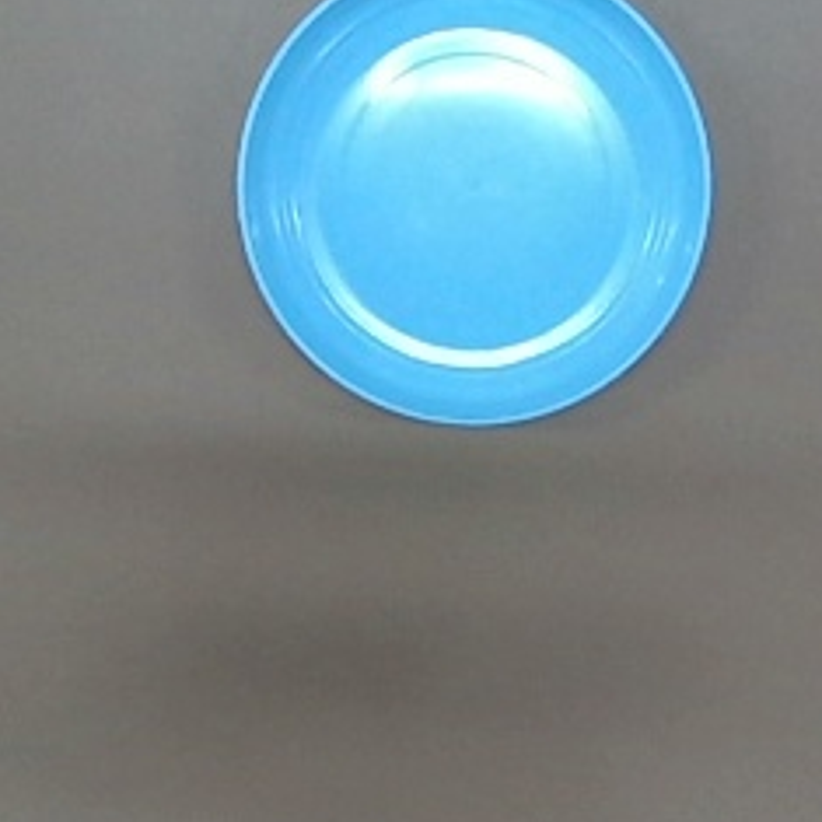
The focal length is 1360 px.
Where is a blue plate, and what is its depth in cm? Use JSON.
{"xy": [477, 173], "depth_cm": 58.1}
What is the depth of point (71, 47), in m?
0.575
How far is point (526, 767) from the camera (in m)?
0.643
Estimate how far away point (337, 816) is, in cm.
64.7
